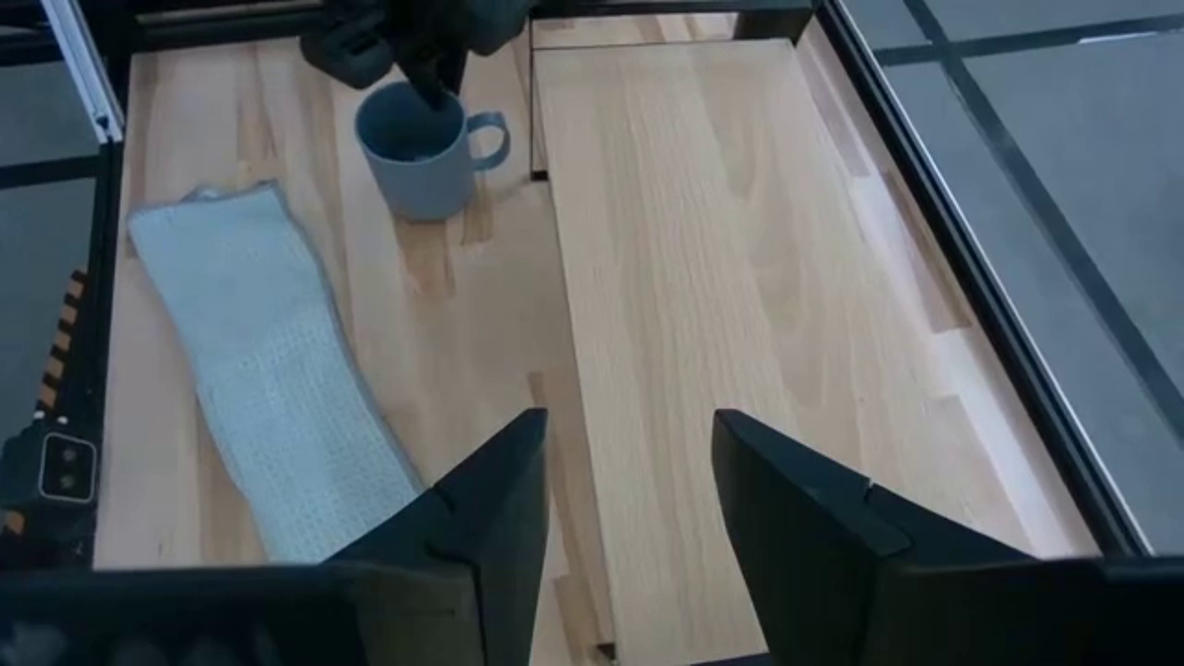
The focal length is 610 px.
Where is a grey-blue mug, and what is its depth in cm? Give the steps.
Position in the image: (413, 135)
Edges: (356, 129), (474, 173)
Size in pixels = √((474 - 356)² + (173 - 129)²) = 126 px
Actual size ≈ 9.6 cm
Distance = focal length · actual size / size in pixels = 610 · 9.6 / 126 = 46.5 cm
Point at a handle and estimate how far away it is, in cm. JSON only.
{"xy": [487, 119], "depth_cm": 50.6}
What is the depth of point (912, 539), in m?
0.064
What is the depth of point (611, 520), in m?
0.308
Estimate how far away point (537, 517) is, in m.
0.086
